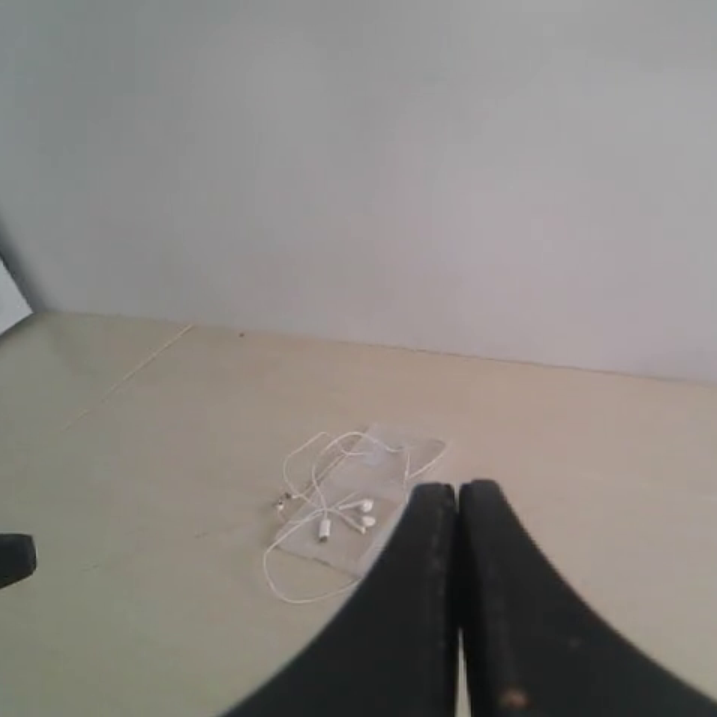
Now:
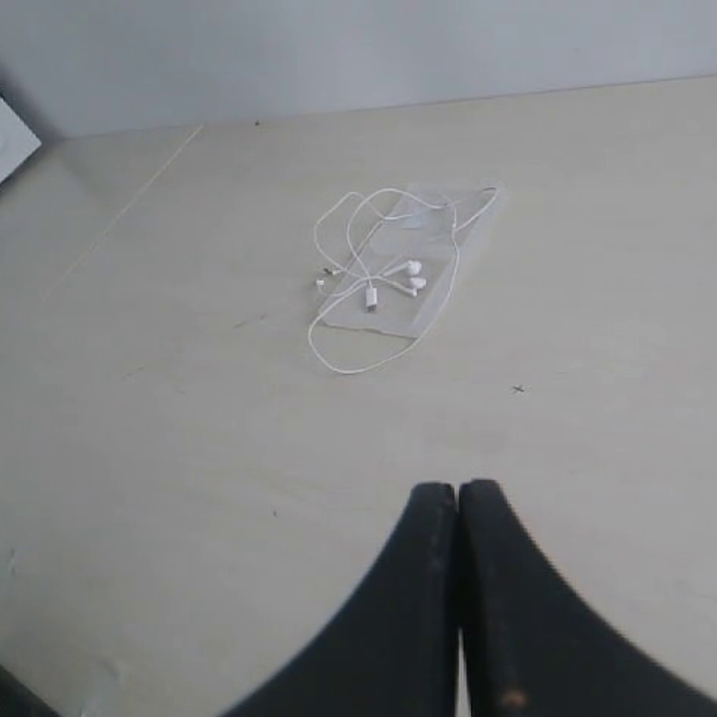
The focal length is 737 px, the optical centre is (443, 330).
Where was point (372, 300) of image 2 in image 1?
[325, 532]
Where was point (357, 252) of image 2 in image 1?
[317, 481]
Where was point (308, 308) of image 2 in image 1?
[265, 529]
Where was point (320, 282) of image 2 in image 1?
[280, 507]
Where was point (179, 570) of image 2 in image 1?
out of view
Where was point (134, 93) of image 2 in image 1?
[134, 288]
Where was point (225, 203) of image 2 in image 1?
[202, 407]
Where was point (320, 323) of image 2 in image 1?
[276, 548]
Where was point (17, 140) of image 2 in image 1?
[11, 306]
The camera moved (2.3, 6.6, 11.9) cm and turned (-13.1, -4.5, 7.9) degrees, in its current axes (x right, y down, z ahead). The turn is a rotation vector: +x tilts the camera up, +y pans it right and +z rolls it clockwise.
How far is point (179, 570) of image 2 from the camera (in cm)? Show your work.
In image 1: out of view, so can't triangulate
Depth ~ 55.3 cm
